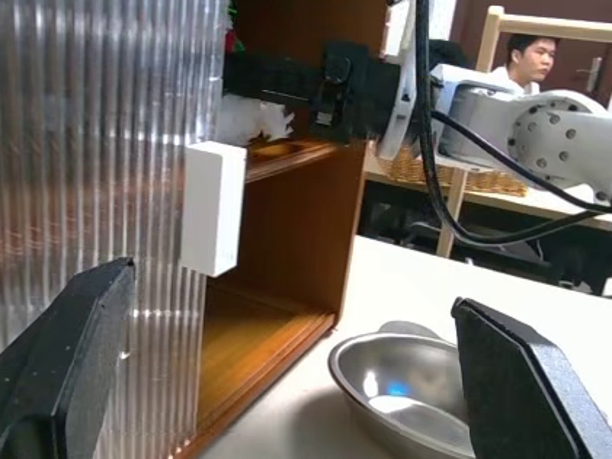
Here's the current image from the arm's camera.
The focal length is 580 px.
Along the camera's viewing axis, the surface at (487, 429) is 9.4 centimeters out.
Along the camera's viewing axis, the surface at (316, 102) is 34.5 centimeters out.
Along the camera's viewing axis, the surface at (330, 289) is 49.2 centimeters out.
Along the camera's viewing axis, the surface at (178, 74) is 23.0 centimeters out.
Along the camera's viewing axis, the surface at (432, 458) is 32.7 centimeters out.
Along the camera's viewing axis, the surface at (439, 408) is 40.9 centimeters out.
